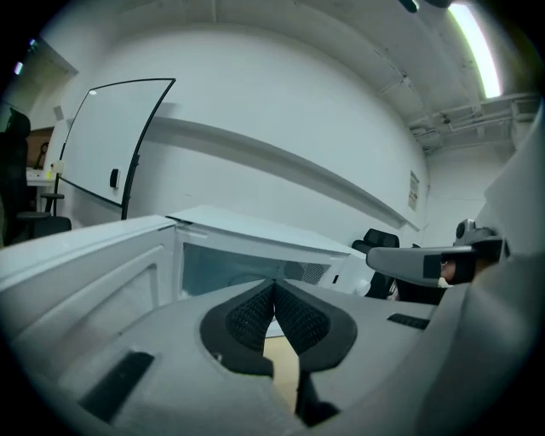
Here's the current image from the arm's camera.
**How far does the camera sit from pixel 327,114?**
around 85.8 cm

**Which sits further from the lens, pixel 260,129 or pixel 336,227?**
pixel 336,227

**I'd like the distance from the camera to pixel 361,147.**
around 96.5 cm

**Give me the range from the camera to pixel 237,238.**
around 18.2 cm

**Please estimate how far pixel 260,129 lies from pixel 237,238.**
around 85.0 cm

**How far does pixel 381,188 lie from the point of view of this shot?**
around 106.7 cm

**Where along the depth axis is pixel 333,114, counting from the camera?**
around 87.1 cm

